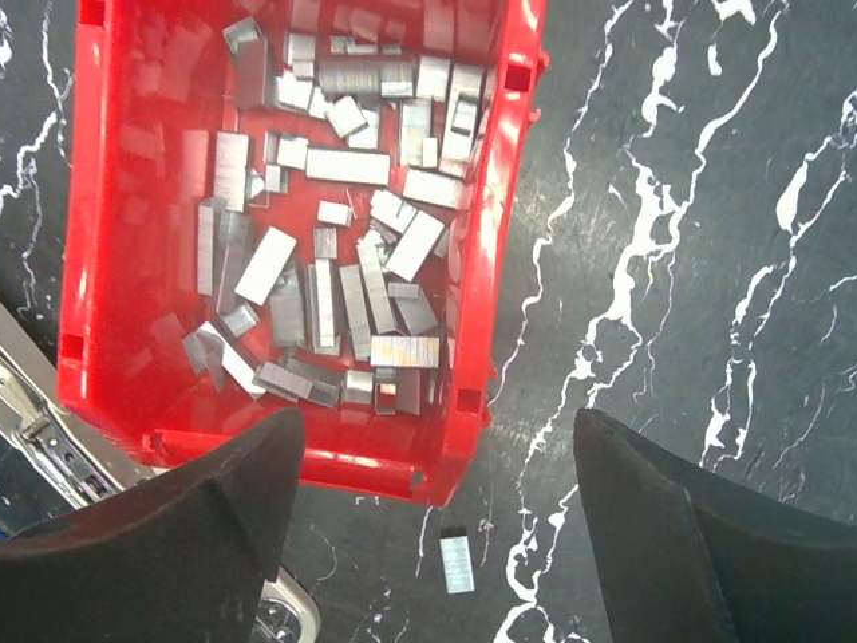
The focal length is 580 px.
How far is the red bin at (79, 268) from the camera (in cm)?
15.8
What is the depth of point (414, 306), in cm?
22.9
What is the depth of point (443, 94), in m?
0.220
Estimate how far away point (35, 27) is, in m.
0.220
